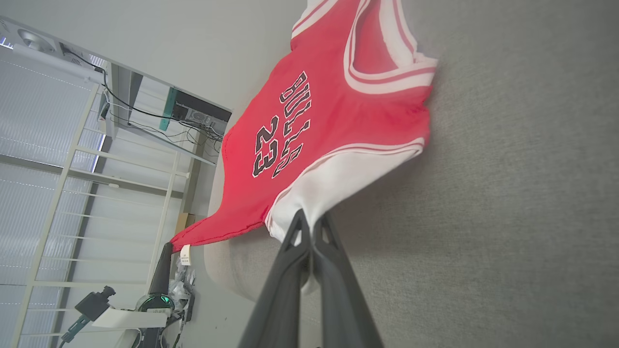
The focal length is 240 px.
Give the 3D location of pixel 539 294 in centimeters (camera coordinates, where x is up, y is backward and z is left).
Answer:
(-4.9, -11.0, -11.1)

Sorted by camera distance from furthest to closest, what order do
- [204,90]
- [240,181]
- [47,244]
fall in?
[47,244] > [204,90] > [240,181]

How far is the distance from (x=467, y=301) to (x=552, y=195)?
0.071m

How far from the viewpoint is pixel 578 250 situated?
10.1 cm

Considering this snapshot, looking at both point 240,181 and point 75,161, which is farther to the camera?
point 75,161

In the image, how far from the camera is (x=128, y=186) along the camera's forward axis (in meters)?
1.877

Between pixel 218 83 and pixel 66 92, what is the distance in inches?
60.88

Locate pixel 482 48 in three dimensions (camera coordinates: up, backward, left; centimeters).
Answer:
(9.2, -14.7, -10.9)

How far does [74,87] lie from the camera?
1.652 metres

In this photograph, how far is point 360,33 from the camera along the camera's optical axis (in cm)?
23.7

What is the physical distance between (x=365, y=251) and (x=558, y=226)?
116mm

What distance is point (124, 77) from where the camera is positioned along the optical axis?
1.022 meters

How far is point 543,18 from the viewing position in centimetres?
12.3

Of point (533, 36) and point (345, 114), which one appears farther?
point (345, 114)

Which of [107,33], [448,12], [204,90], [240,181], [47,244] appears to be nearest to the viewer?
[448,12]

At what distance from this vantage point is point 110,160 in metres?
1.797

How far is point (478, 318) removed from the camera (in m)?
0.129

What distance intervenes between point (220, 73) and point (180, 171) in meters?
1.439

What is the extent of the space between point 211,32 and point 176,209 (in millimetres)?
1707

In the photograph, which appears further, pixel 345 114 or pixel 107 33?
pixel 107 33

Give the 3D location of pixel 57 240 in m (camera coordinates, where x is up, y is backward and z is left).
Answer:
(-0.333, -1.603, 1.775)

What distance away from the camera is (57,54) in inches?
35.57
